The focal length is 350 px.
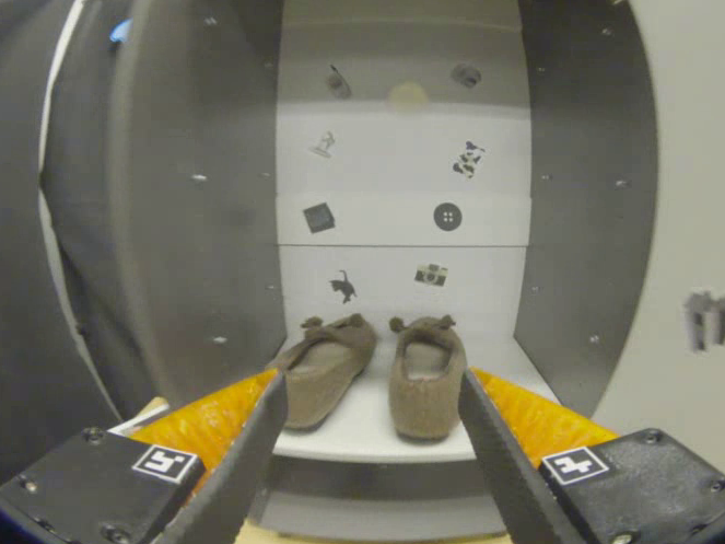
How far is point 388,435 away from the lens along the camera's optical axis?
300 mm

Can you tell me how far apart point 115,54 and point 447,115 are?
2.817ft

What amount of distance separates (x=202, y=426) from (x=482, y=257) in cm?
42.3

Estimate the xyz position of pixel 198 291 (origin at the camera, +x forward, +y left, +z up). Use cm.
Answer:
(28.6, 14.3, -2.3)

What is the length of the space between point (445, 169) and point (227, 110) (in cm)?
27.5

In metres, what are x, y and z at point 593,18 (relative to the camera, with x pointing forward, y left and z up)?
(0.173, -0.205, 0.248)

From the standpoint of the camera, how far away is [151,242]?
219mm

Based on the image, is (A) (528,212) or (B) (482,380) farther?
(A) (528,212)

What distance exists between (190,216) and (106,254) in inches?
23.78

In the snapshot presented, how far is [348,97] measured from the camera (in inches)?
15.92

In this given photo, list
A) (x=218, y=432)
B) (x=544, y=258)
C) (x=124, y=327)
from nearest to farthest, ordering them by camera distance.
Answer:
(x=218, y=432) → (x=544, y=258) → (x=124, y=327)

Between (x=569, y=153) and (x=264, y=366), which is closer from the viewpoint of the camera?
(x=569, y=153)

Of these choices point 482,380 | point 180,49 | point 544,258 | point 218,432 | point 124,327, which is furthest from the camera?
point 124,327

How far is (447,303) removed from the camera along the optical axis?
47.7 centimetres

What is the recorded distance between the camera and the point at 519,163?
1.340 feet

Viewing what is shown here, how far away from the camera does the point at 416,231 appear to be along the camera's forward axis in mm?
452

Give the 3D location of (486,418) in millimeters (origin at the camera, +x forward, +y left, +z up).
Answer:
(113, -44, -63)

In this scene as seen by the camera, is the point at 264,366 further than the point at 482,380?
Yes

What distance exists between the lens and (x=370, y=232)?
458 millimetres

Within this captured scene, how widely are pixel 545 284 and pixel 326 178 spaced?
0.315 metres

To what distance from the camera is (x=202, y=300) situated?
29.4cm

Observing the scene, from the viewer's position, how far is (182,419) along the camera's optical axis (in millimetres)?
101

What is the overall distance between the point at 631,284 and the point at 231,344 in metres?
0.370
